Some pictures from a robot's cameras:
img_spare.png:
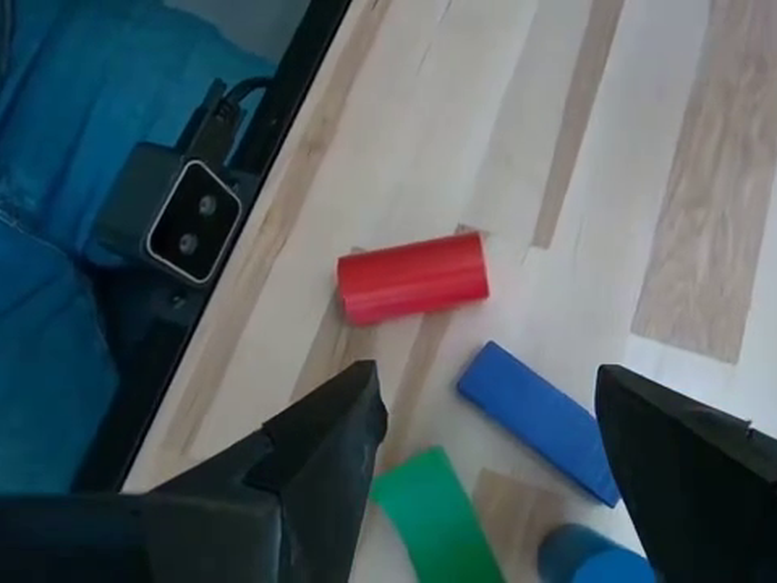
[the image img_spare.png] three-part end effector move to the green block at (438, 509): 1.3 centimeters left / 9.2 centimeters down / 6.4 centimeters forward.
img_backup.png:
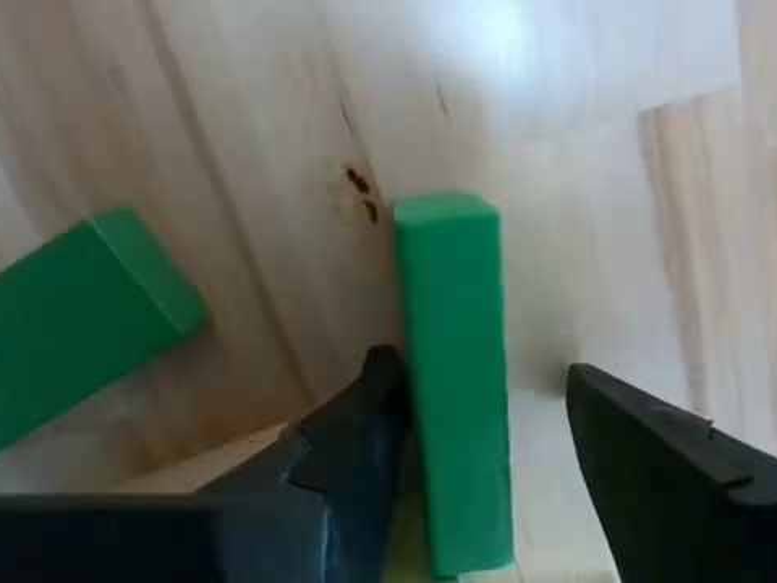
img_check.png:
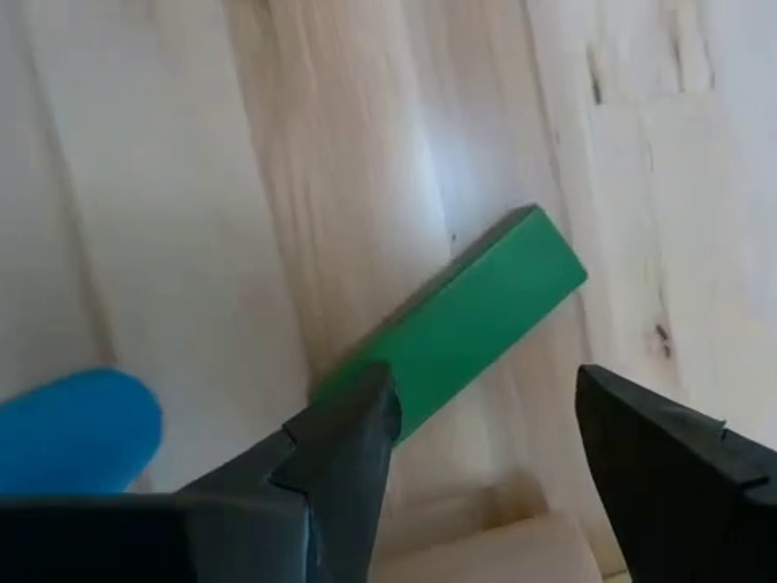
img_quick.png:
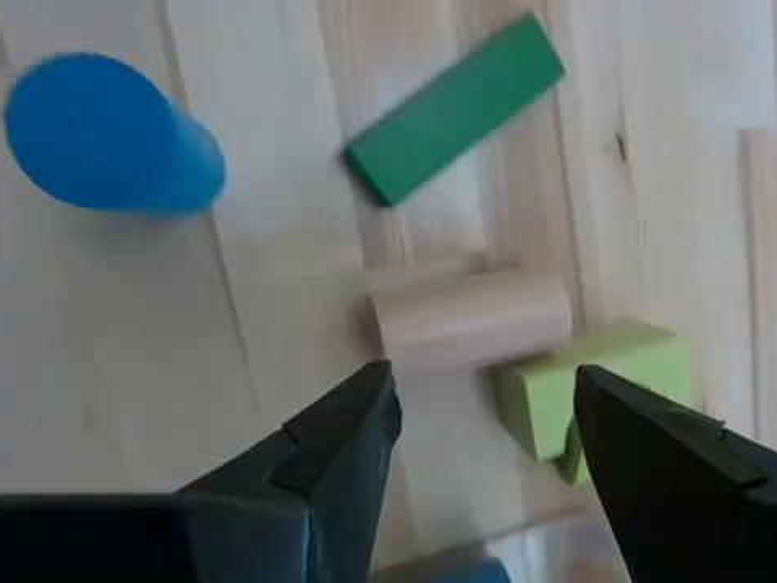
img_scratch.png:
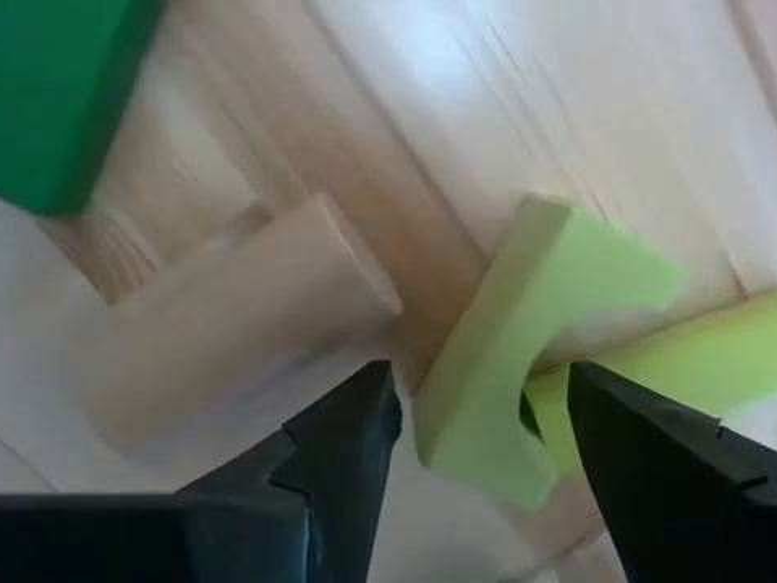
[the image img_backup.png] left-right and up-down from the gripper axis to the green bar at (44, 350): 7.6 centimeters left / 1.7 centimeters up.
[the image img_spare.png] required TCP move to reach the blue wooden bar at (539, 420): 2.7 centimeters right / 6.2 centimeters down / 7.9 centimeters forward.
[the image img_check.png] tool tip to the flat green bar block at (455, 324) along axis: 2.3 centimeters.
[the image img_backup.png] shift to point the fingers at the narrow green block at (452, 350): 0.9 centimeters left / 1.9 centimeters up.
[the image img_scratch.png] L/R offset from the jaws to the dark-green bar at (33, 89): 8.8 centimeters left.
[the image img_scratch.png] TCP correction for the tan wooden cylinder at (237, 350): 5.0 centimeters left / 1.0 centimeters up.
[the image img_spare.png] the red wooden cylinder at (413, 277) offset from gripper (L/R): 2.3 centimeters left.
